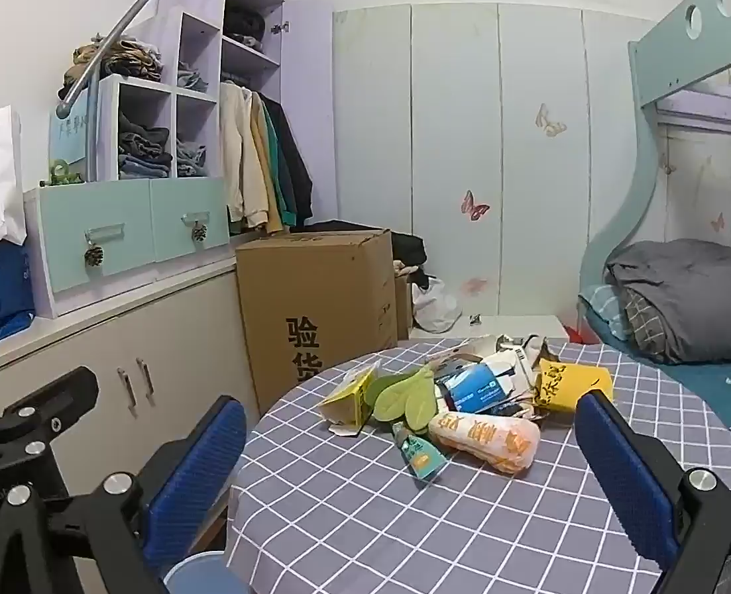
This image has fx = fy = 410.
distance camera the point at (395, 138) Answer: approximately 1.7 m
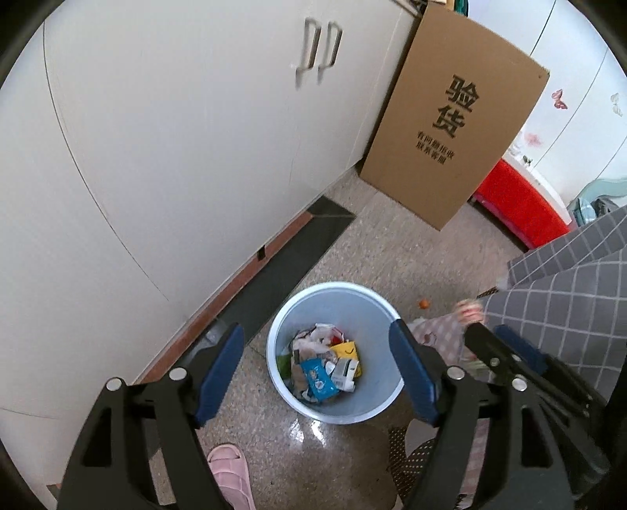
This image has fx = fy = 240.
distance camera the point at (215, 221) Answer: approximately 0.4 m
